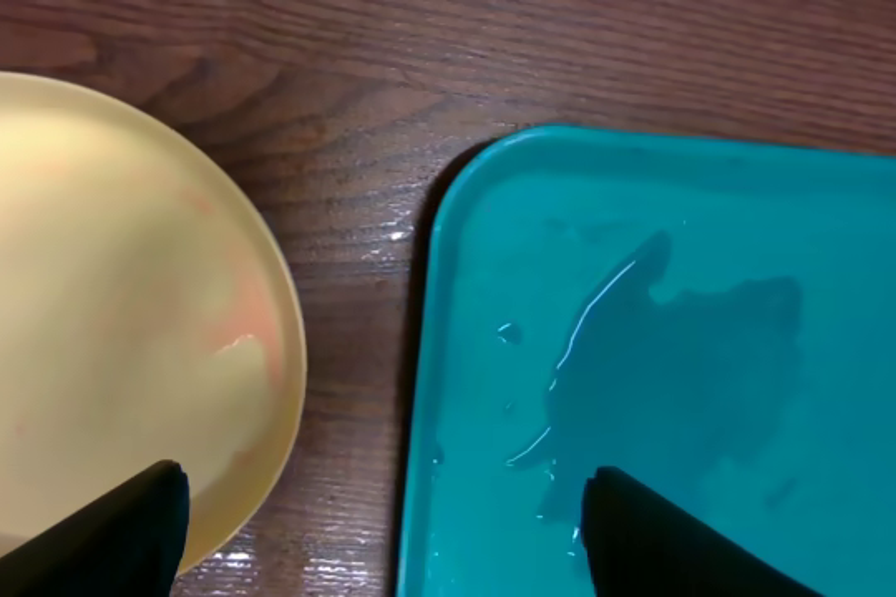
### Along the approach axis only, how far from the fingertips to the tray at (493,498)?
0.103 m

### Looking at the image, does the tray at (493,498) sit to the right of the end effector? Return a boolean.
true

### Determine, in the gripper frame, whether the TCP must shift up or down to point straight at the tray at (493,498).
down

